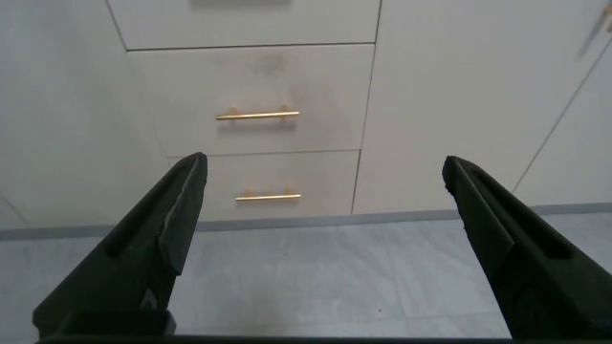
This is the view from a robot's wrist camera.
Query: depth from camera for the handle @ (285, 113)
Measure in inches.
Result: It's 22.8 inches away.
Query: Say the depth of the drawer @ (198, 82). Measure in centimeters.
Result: The camera is 54.2 centimeters from the drawer @ (198, 82).
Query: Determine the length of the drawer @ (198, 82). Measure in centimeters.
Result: Maybe 39.4 centimeters.
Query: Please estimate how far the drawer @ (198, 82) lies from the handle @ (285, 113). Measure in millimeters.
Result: About 159 millimeters.
